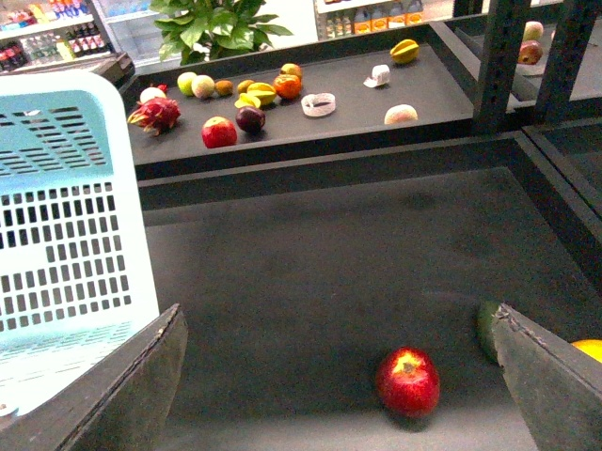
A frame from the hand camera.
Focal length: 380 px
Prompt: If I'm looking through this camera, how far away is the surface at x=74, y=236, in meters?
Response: That's 0.465 m.

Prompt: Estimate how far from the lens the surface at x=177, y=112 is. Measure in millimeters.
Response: I'd estimate 1199 mm.

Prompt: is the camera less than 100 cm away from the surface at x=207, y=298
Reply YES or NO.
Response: YES

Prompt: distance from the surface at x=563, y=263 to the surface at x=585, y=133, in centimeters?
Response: Close to 32.5 cm.

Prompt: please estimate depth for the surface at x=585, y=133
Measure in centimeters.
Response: Close to 73.1 cm.

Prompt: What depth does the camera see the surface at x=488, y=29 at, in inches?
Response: About 25.7 in.

